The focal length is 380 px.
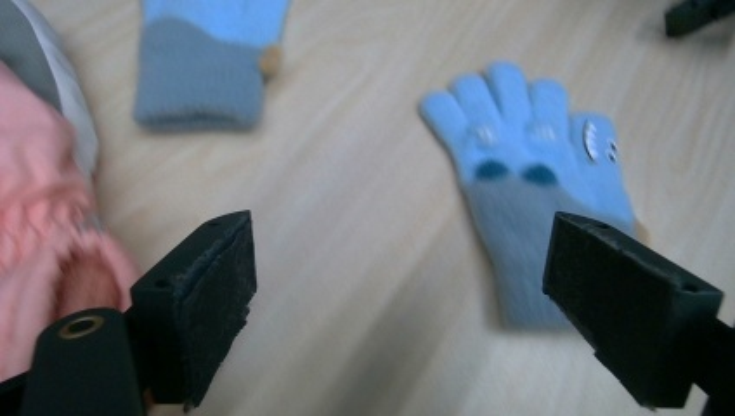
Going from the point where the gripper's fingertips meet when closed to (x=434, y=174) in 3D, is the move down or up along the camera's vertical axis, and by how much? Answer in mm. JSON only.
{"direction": "up", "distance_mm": 23}

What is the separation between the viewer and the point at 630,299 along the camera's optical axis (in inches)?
2.72

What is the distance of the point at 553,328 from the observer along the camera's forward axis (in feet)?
0.481

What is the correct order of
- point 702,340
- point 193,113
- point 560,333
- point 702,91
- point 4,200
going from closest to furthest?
point 702,340 → point 4,200 → point 560,333 → point 193,113 → point 702,91

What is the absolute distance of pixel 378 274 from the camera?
152mm

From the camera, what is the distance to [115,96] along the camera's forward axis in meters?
0.184

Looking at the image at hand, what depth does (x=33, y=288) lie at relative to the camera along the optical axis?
9.3 centimetres

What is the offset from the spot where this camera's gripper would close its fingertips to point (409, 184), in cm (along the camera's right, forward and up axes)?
(1.0, 5.7, 1.8)

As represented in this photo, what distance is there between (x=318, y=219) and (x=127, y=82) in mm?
125

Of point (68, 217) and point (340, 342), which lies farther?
point (340, 342)

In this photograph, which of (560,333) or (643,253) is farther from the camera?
(560,333)

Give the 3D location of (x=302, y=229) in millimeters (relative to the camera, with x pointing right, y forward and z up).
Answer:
(-28, 159, -9)

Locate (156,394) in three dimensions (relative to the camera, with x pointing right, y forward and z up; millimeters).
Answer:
(-36, 64, -32)

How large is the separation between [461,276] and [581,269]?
74mm

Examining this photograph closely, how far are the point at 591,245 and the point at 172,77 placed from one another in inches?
7.12

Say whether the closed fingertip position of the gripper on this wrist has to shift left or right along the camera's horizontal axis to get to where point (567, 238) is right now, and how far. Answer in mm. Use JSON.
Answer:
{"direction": "right", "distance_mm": 36}

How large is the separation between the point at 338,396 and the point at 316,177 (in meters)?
0.090

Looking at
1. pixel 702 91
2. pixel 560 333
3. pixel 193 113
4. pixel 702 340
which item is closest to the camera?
pixel 702 340

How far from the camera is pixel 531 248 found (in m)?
0.143

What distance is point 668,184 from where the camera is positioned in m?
0.177

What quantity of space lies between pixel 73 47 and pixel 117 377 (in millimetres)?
220

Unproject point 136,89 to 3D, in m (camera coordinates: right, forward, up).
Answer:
(-0.116, 0.187, 0.060)

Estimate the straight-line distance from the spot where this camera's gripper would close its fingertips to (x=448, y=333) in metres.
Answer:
0.055

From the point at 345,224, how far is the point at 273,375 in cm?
6.4

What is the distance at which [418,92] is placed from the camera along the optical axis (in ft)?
0.641

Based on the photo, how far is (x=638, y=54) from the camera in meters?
0.216

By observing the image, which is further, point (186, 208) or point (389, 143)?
point (389, 143)
